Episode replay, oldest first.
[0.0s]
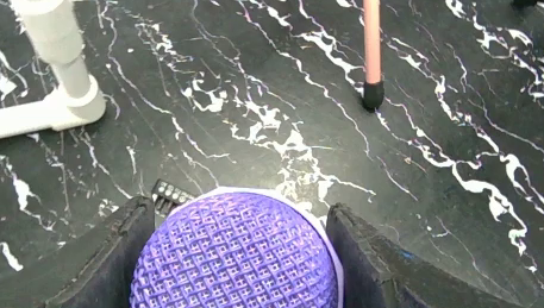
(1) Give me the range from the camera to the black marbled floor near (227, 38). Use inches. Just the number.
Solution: 20
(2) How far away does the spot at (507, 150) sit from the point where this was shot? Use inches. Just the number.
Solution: 20
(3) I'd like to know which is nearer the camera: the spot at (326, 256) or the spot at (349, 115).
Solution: spot at (326, 256)
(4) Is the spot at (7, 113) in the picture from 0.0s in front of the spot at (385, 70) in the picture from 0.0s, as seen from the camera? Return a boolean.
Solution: True
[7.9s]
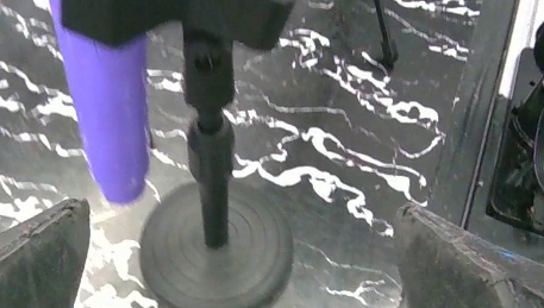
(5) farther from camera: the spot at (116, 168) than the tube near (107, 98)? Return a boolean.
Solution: True
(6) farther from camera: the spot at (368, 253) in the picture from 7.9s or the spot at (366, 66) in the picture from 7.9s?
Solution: spot at (366, 66) in the picture from 7.9s
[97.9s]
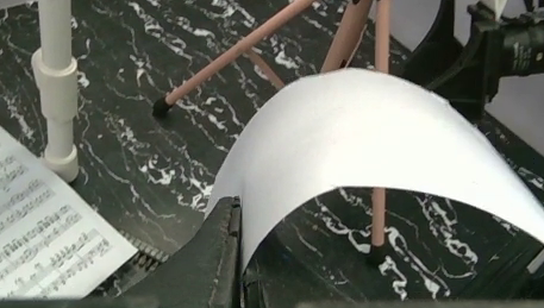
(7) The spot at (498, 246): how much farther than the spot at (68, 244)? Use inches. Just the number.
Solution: 7
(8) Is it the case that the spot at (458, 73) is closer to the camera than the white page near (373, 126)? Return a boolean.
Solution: False
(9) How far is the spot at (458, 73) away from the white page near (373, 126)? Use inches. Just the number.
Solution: 17
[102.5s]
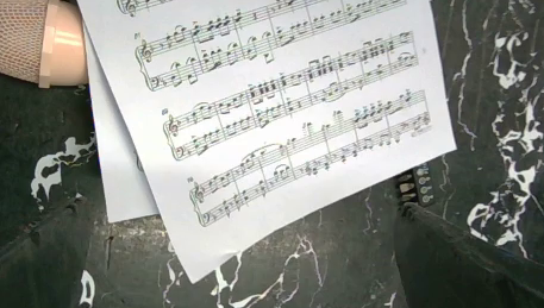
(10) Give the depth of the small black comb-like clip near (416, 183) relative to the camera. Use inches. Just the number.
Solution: 15
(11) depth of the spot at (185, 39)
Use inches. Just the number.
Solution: 11
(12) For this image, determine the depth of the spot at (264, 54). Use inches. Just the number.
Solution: 12
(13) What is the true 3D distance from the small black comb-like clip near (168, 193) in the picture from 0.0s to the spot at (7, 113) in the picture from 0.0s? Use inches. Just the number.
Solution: 6
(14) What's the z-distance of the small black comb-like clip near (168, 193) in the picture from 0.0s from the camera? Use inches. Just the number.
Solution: 18
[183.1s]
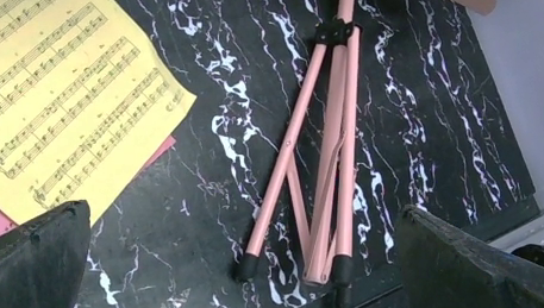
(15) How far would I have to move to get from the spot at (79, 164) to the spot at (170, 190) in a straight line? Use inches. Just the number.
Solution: 4
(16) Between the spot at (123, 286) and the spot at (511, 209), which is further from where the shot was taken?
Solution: spot at (511, 209)
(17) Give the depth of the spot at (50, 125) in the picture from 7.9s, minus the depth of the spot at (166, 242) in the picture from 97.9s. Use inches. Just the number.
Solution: -6
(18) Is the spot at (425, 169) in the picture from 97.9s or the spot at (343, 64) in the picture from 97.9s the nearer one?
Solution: spot at (425, 169) in the picture from 97.9s
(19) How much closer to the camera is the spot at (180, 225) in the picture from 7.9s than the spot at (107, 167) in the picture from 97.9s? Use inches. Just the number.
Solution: 9
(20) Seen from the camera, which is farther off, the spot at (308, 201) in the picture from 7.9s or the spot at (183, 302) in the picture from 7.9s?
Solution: spot at (308, 201) in the picture from 7.9s
